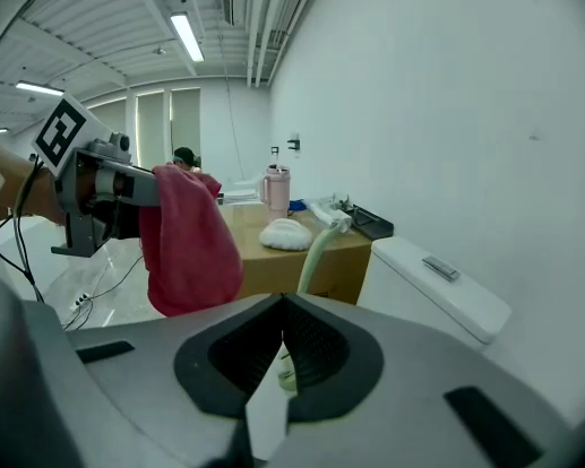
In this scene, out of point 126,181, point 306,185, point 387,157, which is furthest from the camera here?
point 306,185

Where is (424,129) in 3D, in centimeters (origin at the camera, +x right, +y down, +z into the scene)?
(42.8, -31.4, 40.5)

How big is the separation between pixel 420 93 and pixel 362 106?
1.079 ft

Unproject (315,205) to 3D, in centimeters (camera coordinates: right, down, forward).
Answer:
(12.3, -15.4, 90.5)

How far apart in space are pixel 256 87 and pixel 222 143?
4.852 ft

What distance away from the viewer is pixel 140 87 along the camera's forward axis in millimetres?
2211

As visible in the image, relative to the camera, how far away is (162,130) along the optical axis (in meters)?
2.795

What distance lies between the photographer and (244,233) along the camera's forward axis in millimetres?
657

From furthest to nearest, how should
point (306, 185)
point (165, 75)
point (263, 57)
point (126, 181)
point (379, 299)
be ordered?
point (165, 75) > point (263, 57) > point (306, 185) > point (379, 299) > point (126, 181)

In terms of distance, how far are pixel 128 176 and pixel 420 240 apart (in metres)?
0.710

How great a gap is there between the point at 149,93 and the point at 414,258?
521.9 cm

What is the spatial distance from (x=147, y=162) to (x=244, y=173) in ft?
7.933

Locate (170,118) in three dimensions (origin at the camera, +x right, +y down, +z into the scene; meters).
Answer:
(-2.758, -2.557, 2.750)

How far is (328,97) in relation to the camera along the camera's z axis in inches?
36.01

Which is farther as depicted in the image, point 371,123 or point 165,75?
point 165,75

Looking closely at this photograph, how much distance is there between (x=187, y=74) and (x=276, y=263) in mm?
4410

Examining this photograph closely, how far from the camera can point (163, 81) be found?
7.634ft

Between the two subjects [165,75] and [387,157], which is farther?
[165,75]

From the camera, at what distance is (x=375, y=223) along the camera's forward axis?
711 millimetres

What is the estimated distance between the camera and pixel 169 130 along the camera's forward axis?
9.288ft

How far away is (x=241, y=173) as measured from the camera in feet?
11.616

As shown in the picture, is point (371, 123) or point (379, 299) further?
point (371, 123)

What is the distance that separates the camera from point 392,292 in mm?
391
